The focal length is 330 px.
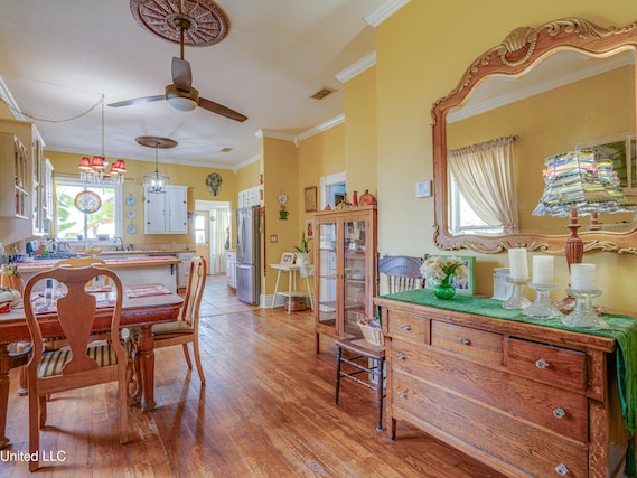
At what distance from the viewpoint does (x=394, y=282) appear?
2777mm

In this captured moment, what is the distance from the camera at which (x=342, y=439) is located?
6.68 feet

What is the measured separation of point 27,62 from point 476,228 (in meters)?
4.58

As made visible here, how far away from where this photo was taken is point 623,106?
1.56 m

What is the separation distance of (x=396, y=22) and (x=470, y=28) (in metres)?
0.75

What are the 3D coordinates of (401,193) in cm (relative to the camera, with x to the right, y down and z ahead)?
(68, -37, 271)

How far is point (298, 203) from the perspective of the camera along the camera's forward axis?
242 inches

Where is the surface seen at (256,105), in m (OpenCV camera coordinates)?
(-0.86, -1.87, 4.69)

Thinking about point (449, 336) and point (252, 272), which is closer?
point (449, 336)

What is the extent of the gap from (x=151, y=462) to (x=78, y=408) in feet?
3.49

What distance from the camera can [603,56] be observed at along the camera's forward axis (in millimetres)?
1595

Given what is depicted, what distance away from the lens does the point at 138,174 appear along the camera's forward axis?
753 centimetres

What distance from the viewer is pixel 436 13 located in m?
2.41

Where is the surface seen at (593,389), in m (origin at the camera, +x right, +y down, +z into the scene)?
(1.02, 0.56, 1.21)

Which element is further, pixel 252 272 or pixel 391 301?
pixel 252 272

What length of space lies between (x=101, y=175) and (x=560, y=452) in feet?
18.8

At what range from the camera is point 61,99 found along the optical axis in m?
4.43

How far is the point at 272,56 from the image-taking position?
3412mm

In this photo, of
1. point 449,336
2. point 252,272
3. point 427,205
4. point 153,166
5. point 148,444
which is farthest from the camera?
point 153,166

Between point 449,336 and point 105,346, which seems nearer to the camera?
point 449,336

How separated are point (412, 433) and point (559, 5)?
2.59 m

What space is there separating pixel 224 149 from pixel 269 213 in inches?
79.0

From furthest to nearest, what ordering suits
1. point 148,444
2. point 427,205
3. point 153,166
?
point 153,166, point 427,205, point 148,444
